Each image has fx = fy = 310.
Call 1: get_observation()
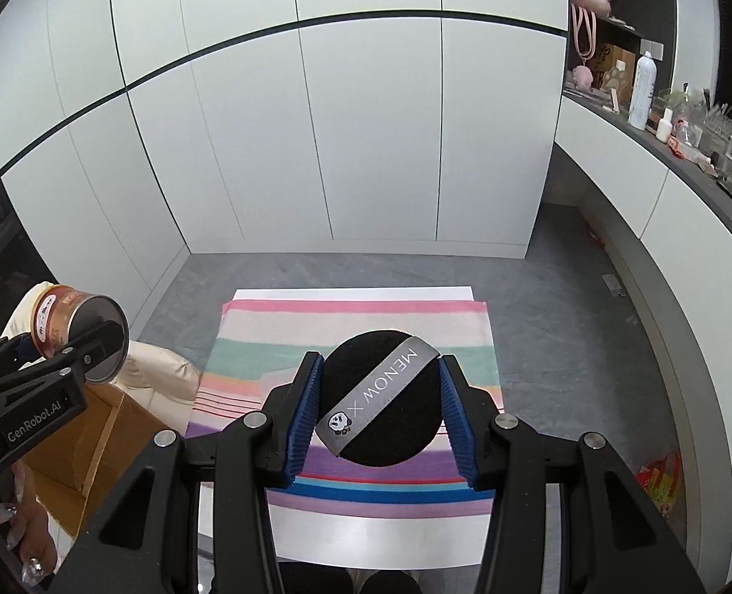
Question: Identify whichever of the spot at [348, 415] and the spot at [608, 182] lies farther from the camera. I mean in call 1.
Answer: spot at [608, 182]

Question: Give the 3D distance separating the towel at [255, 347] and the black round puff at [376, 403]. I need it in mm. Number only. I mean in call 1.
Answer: 545

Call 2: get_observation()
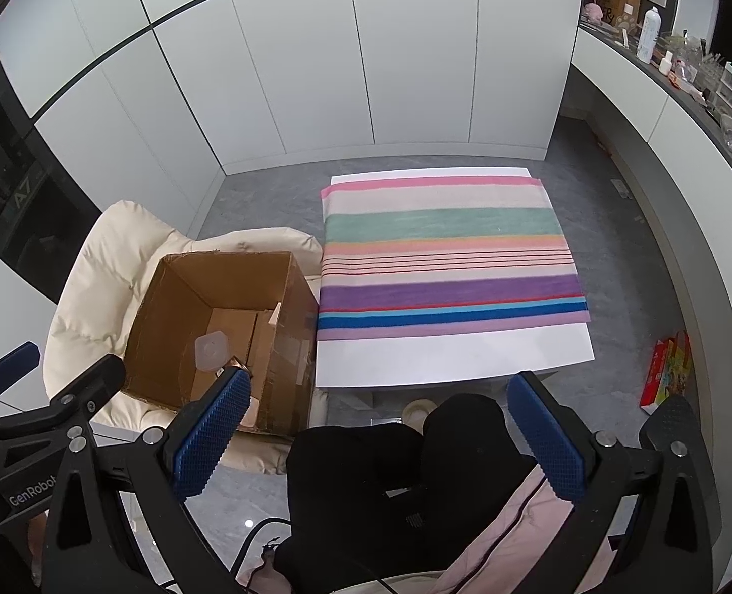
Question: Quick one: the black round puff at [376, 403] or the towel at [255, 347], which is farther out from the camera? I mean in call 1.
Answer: towel

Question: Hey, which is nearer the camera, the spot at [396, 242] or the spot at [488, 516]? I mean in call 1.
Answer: spot at [488, 516]

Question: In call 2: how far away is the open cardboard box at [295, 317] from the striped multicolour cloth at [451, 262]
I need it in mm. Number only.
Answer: 339

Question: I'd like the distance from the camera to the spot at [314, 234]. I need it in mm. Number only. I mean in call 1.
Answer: 1414

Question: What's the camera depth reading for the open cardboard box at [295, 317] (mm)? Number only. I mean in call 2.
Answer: 488

